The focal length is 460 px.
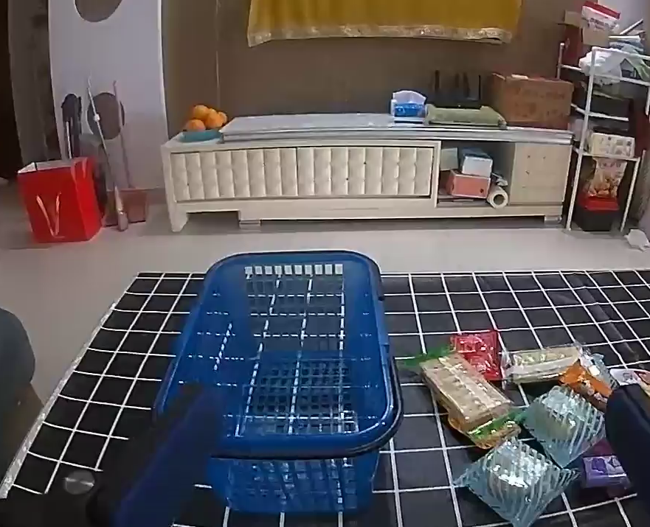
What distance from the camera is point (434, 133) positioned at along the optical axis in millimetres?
1624

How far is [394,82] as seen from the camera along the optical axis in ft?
6.047

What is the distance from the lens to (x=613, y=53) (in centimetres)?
136.9

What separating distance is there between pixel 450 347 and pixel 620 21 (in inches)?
77.51

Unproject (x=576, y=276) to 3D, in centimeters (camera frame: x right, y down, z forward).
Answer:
(40.2, 2.4, 65.0)

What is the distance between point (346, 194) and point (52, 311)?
1.210 m

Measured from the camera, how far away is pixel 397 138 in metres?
1.648

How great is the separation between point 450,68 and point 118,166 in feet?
5.305

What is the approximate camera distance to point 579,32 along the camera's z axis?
4.944 ft

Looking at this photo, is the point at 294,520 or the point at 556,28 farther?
the point at 556,28

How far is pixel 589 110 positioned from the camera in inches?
58.84

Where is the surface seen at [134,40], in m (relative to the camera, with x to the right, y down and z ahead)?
(-0.920, -0.990, 1.776)

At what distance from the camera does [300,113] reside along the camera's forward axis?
76.54 inches

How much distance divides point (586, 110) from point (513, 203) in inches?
19.97

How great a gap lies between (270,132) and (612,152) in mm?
1376

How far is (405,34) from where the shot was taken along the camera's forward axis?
5.545 ft

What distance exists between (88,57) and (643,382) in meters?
2.334

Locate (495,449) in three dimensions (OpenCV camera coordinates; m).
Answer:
(0.145, 0.168, 0.359)

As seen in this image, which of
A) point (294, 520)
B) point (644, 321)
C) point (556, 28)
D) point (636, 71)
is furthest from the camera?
point (556, 28)

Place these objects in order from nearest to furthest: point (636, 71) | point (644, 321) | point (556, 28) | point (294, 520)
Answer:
point (294, 520) < point (644, 321) < point (636, 71) < point (556, 28)

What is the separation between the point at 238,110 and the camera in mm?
1960

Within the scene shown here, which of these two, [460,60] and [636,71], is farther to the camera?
[460,60]
